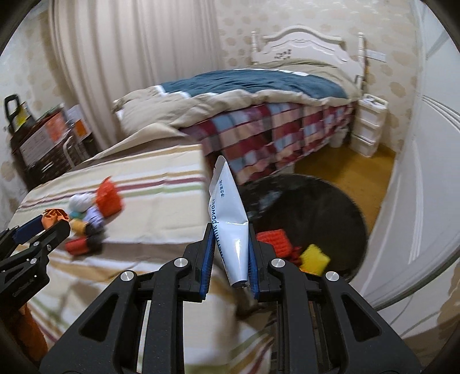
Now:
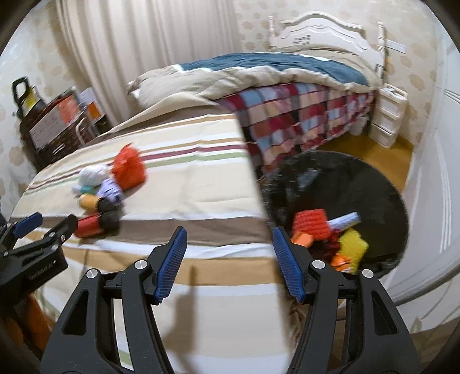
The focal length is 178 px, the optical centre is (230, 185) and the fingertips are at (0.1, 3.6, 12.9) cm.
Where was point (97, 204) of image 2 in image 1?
[85, 229]
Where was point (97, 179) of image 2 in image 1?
[84, 206]
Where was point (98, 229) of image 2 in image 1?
[86, 249]
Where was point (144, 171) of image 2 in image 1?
[121, 201]
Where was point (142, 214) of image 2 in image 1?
[118, 238]
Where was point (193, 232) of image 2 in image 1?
[155, 253]
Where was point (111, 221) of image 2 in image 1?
[96, 243]
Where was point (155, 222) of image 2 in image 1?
[128, 245]
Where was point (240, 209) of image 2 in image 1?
[191, 236]
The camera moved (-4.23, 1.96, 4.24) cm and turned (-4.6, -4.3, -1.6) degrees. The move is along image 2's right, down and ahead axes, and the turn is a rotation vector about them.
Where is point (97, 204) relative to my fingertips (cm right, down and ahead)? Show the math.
Same point in image 1: (85, 229)
Lens distortion: too large to triangulate
Estimated depth ≈ 17.1 cm
Right of the camera ≈ -16.2 cm
Down from the camera ≈ 2.3 cm
Offset = (right, down, depth) - fingertips = (-16.2, 2.3, 17.1) - (0.1, 3.6, 12.9) = (-16.3, -1.3, 4.2) cm
Would closing now pinch that exact spot? no
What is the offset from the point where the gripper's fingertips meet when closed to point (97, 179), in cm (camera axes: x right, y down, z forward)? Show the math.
Same point in image 1: (84, 206)
Lens distortion: too large to triangulate
Estimated depth ≈ 21.7 cm
Right of the camera ≈ -20.5 cm
Down from the camera ≈ -0.9 cm
Offset = (right, down, depth) - fingertips = (-20.5, -0.9, 21.7) - (0.1, 3.6, 12.9) = (-20.6, -4.5, 8.8) cm
Would closing now pinch that exact spot? no
